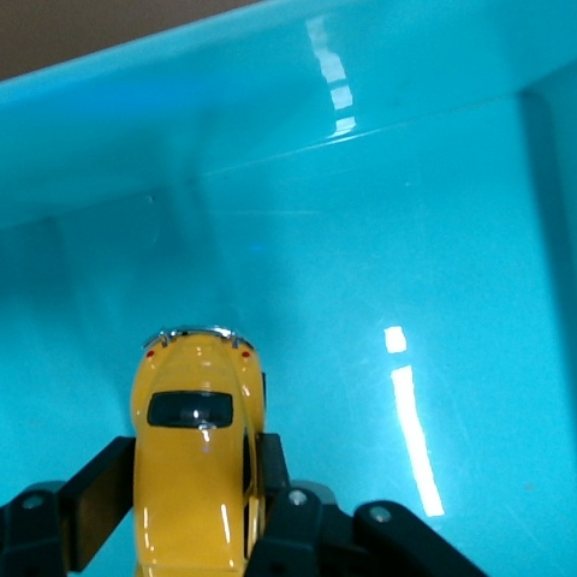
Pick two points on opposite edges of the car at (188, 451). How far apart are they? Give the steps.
Real size ≈ 3.8 cm
Endpoints: (135, 451), (256, 451)
Apparent size = 256 - 135 = 121 px
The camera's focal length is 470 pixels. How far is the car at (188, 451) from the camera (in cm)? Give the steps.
Distance from the camera = focal length × real size / apparent size = 470 × 3.8 / 121 = 14.8 cm
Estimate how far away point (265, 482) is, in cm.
12.5
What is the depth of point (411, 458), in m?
0.190
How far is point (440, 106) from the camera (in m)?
0.164
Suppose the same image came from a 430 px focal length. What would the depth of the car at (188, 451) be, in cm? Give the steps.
Distance from the camera = focal length × real size / apparent size = 430 × 3.8 / 121 = 13.5 cm
